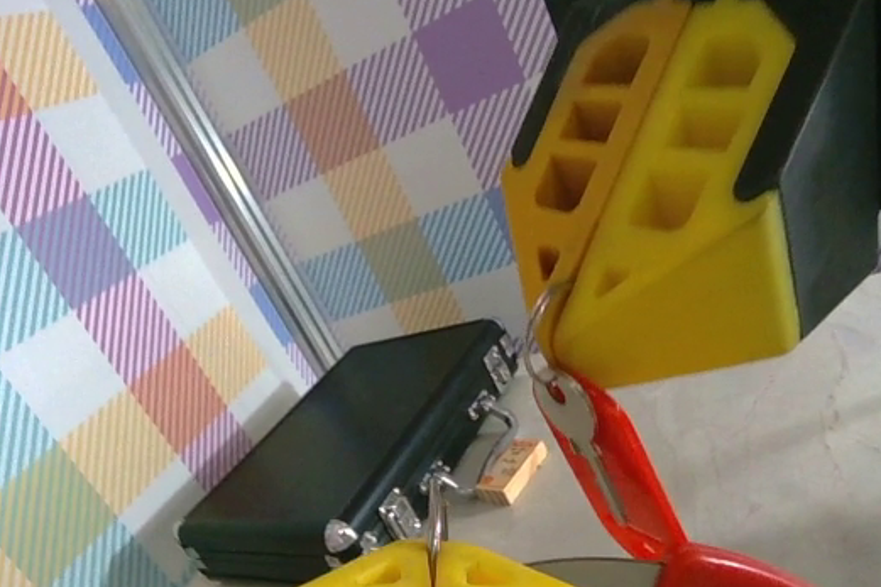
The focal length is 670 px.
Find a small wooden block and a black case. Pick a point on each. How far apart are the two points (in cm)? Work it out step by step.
Small wooden block: pixel (511, 472), depth ~ 50.3 cm
Black case: pixel (323, 491), depth ~ 49.3 cm
Offset in the image plane ~ 14.1 cm
Depth offset = 50.3 - 49.3 = 1.0 cm
Straight-line distance = sqrt(offset in the image plane**2 + depth offset**2) = sqrt(14.1**2 + 1.0**2) = 14.1 cm
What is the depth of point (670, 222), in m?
0.105
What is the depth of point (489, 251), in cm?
74.7
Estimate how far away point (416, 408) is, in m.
0.549
